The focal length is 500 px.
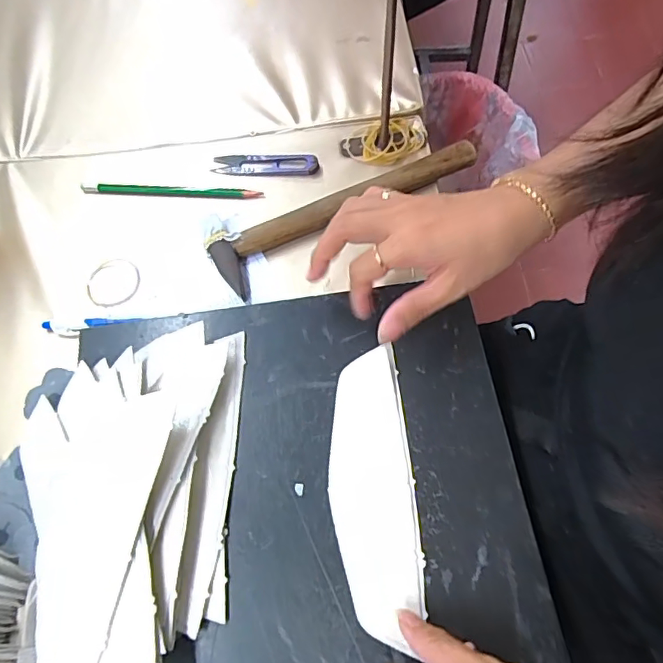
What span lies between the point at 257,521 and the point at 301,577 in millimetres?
44

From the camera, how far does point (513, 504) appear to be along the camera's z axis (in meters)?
0.332

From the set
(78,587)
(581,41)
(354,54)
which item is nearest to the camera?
(78,587)

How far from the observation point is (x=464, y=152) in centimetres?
44.5

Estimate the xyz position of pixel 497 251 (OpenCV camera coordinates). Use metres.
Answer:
(0.105, -0.051, 0.315)

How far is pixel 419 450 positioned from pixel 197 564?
160 millimetres

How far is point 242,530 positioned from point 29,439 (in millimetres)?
175

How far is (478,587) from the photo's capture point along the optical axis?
314mm

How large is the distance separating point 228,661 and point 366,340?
0.726 ft

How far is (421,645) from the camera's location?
0.271 metres

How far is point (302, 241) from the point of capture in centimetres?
43.6

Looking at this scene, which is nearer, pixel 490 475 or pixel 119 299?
pixel 490 475

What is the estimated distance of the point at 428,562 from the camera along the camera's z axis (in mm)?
321

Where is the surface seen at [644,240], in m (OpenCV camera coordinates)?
(0.134, -0.039, 0.215)

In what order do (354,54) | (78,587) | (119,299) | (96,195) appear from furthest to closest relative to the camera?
(354,54), (96,195), (119,299), (78,587)

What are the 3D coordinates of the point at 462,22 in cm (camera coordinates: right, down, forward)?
(34.4, -80.9, 129.2)

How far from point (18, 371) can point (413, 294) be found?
31.6cm

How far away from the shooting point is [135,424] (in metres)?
0.344

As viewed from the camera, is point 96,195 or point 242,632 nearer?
point 242,632

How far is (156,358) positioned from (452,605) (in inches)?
9.95

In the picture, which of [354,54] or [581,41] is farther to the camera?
[581,41]

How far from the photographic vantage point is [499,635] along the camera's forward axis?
303 millimetres

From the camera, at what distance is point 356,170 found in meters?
0.464
